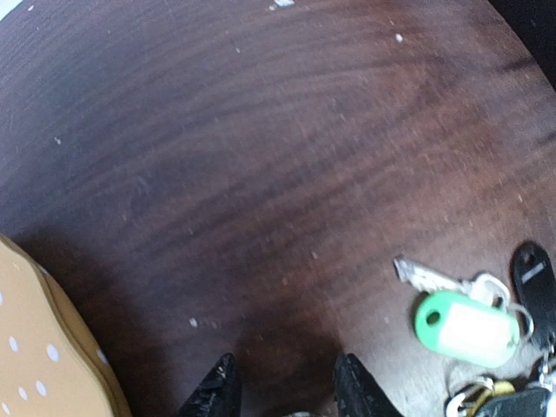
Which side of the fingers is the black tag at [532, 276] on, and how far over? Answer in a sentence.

Measured sideways from the fingers, the position of the black tag at [532, 276] is 10.0 cm to the right.

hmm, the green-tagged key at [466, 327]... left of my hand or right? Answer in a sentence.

To bring the tool in line with the green-tagged key at [466, 327], nudge it right.

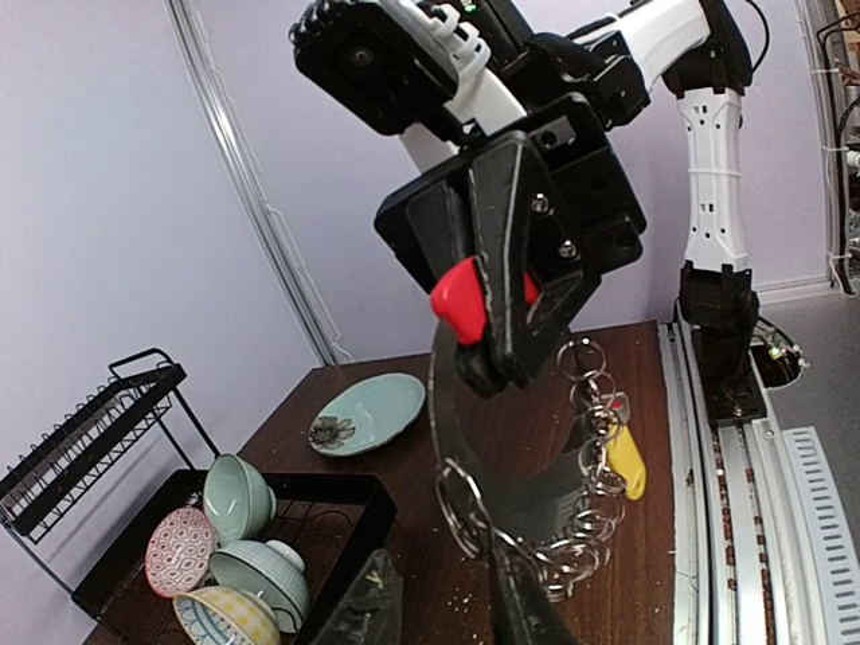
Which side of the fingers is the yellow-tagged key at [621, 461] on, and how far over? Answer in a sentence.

Measured sideways from the fingers, the position of the yellow-tagged key at [621, 461] is 8.0 cm to the right.

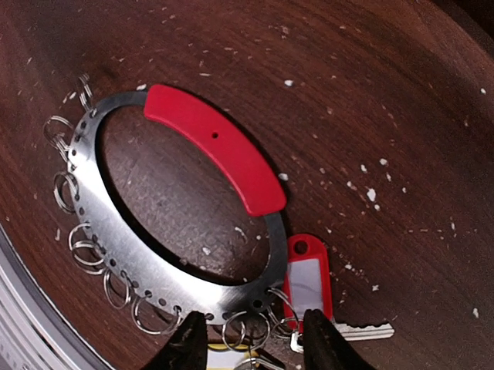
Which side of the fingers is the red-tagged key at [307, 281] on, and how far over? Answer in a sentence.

Measured sideways from the fingers, the position of the red-tagged key at [307, 281] is 2.4 cm to the right.

